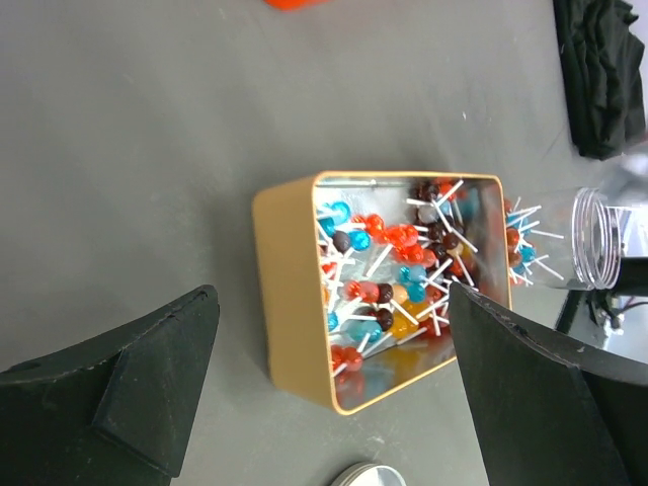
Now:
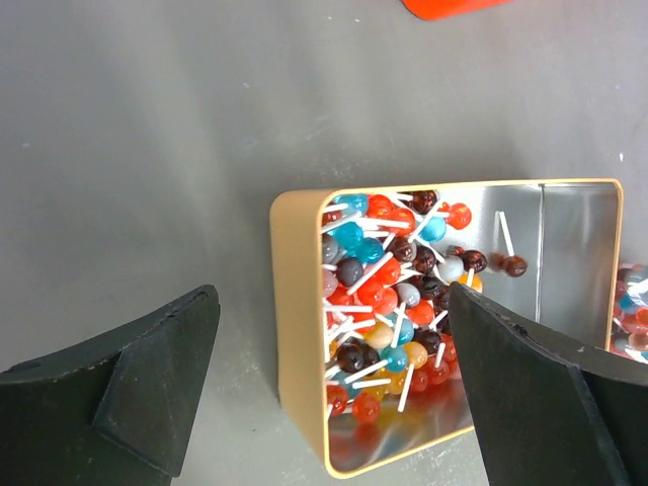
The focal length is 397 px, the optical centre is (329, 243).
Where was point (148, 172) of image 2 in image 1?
[46, 174]
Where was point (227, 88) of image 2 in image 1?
[112, 84]
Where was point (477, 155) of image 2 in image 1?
[353, 125]
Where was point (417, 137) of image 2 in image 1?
[299, 114]
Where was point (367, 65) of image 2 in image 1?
[240, 54]
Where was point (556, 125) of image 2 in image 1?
[409, 93]
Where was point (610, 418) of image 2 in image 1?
on the gripper
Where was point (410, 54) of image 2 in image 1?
[276, 42]
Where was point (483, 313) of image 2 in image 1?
on the gripper
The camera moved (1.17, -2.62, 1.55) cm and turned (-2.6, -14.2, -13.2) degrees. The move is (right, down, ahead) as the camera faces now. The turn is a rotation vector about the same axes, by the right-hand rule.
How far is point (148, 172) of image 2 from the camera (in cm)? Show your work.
Same point in image 1: (46, 174)
Lens distortion: small
With the camera's turn undone = (46, 174) rotated by (2.6, 14.2, 13.2) degrees = (193, 119)
Parallax in y = 119 − 172 = -53 px
Pixels from centre = 119 − 243 = -124 px
Depth = (focal length × move down − pixels from centre × move ahead) ÷ parallax = (397 × (-2.62) − (-124) × 1.55) ÷ (-53) = (-1040.14 − (-192.2)) ÷ (-53) = -847.94 ÷ (-53) = 16.0 cm
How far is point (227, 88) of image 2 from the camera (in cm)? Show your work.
Same point in image 1: (112, 84)
Lens distortion: small
With the camera's turn undone = (112, 84) rotated by (2.6, 14.2, 13.2) degrees = (263, 45)
Parallax in y = 45 − 88 = -43 px
Pixels from centre = 45 − 243 = -198 px
Depth = (focal length × move down − pixels from centre × move ahead) ÷ parallax = (397 × (-2.62) − (-198) × 1.55) ÷ (-43) = (-1040.14 − (-306.9)) ÷ (-43) = -733.24 ÷ (-43) = 17.1 cm
